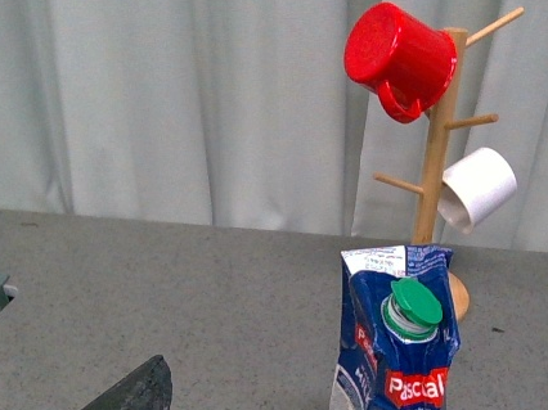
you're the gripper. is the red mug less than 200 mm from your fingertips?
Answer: No.
